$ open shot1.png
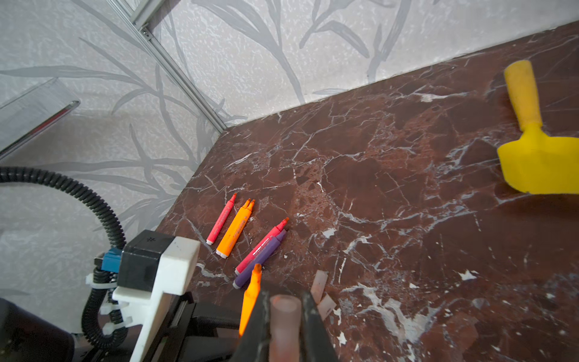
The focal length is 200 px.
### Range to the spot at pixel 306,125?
526 mm

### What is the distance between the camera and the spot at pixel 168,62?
693 mm

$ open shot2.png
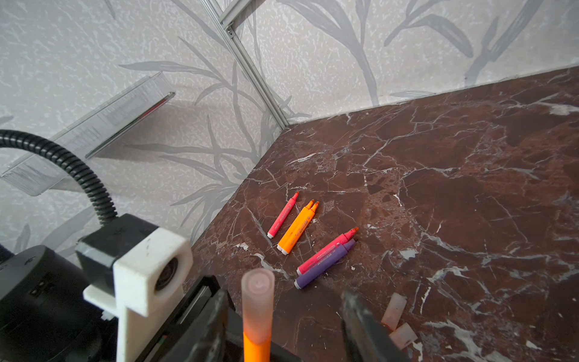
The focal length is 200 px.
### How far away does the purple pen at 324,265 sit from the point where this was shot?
324 mm

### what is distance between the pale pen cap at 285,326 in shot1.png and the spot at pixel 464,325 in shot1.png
216 mm

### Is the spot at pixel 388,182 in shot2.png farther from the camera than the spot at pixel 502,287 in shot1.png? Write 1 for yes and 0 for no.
1

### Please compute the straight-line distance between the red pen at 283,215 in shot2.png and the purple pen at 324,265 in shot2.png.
160 mm

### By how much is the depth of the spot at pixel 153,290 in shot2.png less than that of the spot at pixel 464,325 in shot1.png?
83 mm

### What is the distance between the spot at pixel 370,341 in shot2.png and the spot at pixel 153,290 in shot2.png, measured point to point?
101 mm

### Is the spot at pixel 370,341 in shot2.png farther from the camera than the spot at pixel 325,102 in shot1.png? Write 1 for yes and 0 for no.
0

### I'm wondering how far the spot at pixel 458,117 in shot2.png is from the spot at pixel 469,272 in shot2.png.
283 mm

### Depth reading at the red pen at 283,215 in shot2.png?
462 mm

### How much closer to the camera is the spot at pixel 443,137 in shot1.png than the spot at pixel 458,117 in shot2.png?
74 mm

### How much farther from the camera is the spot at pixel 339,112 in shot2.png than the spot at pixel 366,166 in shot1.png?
341 mm

